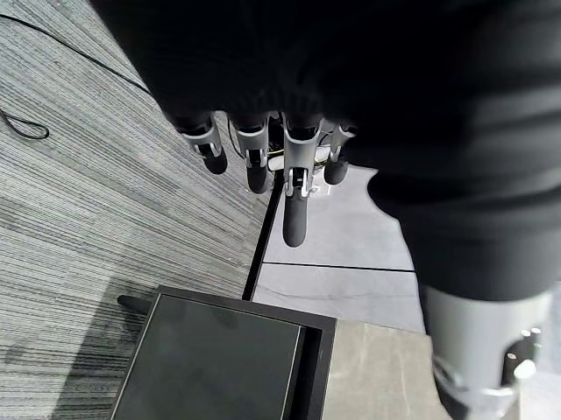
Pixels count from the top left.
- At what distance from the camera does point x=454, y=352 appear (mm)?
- About 79 mm.
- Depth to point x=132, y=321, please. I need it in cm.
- The camera is 78.0 cm from point x=132, y=321.
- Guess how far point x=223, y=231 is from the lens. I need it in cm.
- Somewhere near 102.5 cm.
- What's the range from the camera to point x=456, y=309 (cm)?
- Point x=456, y=309 sits about 7.1 cm away.
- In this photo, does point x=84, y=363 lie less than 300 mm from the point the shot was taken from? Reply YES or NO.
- NO
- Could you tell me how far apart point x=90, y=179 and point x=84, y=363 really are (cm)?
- Around 45.9 cm.
